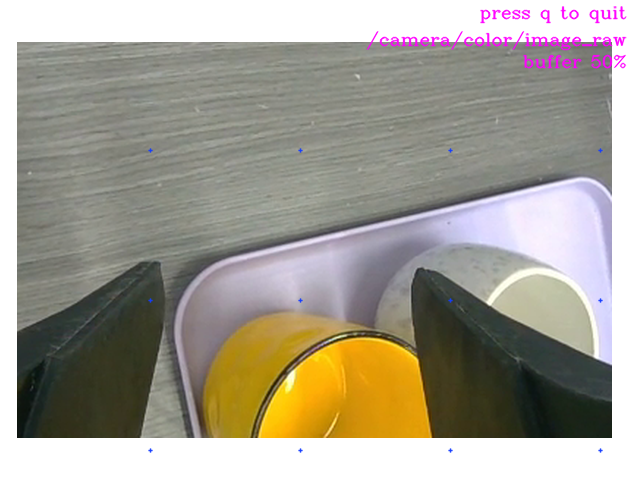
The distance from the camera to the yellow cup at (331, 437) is eleven inches.
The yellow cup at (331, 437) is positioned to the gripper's right.
